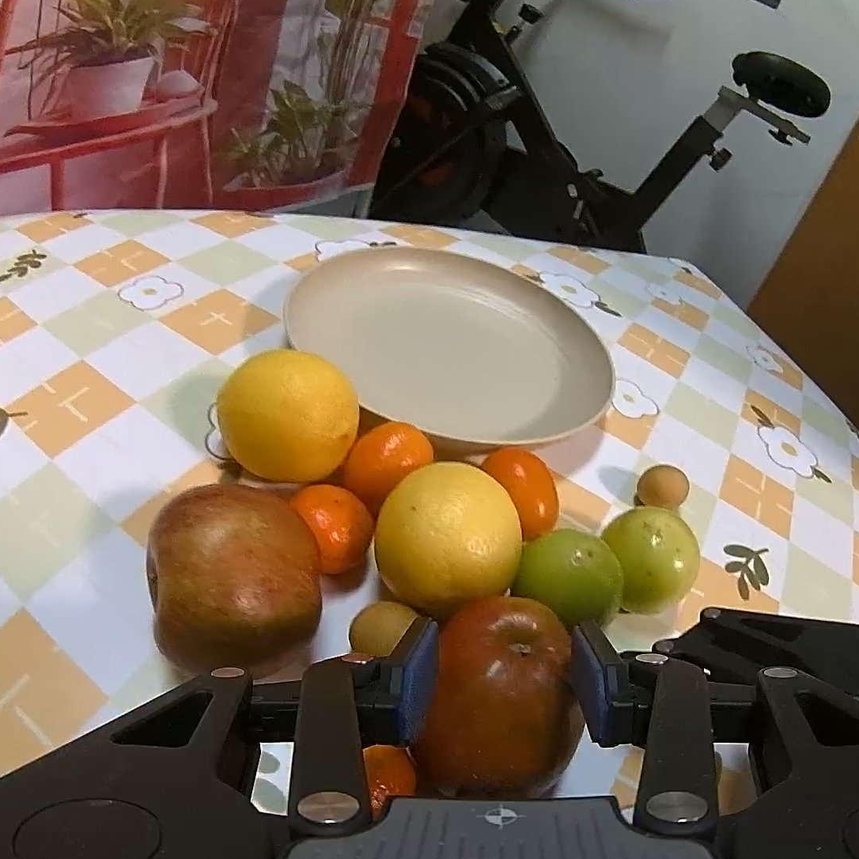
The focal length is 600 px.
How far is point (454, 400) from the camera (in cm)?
32.2
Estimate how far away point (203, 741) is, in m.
0.071
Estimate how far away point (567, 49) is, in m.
1.193
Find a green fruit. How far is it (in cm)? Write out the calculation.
Position in the image: (568, 577)
Opposite edges: (524, 547), (618, 603)
Span in pixels = √((618 − 524)² + (603 − 547)²) = 109 px
True span ≈ 4.3 cm
Depth = focal length × true span ÷ span in pixels = 600 × 4.3 ÷ 109 = 23.7 cm
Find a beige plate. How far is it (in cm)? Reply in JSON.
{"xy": [452, 339], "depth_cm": 35.9}
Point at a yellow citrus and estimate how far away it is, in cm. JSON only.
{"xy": [448, 537], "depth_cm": 20.0}
